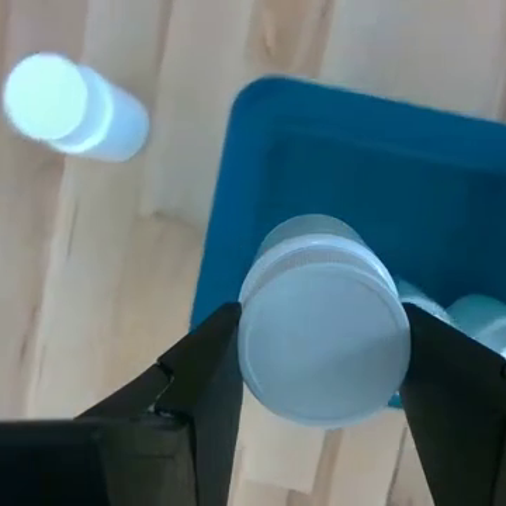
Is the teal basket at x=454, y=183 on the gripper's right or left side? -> right
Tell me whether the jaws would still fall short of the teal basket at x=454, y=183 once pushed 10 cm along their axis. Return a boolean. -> true
